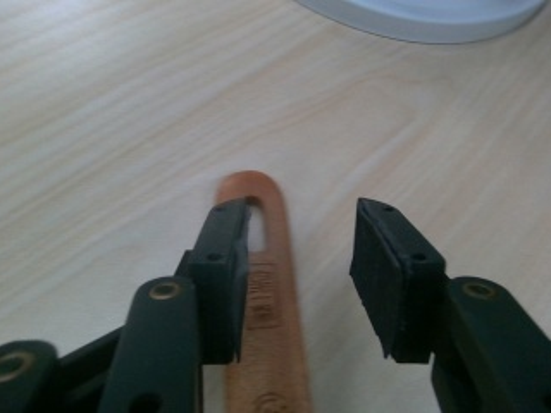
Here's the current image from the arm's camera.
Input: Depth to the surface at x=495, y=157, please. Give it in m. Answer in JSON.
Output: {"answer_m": 0.166}
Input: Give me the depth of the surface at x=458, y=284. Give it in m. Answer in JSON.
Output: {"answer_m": 0.071}
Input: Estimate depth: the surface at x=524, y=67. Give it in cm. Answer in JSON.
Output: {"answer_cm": 19.2}
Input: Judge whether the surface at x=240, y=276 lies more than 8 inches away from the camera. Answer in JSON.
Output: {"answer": false}
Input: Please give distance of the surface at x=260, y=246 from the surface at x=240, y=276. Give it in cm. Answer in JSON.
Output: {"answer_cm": 4.3}
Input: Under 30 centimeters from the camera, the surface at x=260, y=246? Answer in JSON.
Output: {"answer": true}
